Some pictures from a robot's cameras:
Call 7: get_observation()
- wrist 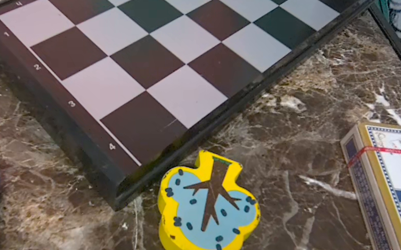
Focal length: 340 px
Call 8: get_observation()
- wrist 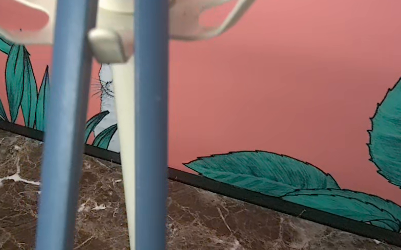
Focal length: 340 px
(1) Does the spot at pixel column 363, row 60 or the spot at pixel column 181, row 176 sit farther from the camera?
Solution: spot at pixel column 181, row 176
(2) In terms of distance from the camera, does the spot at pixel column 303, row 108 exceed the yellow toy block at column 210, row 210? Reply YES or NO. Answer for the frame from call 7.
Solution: YES
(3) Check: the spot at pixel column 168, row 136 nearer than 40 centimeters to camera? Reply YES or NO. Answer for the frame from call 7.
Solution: YES
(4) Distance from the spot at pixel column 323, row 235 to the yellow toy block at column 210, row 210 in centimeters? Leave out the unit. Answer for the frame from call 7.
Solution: 6.6
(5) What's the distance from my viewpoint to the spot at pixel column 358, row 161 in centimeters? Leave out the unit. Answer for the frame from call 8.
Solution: 51.7
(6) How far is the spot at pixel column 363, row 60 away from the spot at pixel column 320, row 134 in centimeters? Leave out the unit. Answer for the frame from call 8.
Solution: 11.0
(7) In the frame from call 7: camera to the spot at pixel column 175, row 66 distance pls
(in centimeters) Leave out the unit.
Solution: 20.1
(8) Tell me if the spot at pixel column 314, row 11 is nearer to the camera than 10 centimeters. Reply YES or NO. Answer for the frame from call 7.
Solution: NO
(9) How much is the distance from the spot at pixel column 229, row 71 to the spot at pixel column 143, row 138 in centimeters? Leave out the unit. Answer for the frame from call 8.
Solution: 41.6
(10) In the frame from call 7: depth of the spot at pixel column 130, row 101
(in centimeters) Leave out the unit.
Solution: 17.7
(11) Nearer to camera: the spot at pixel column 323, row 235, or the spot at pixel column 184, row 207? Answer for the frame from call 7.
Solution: spot at pixel column 184, row 207
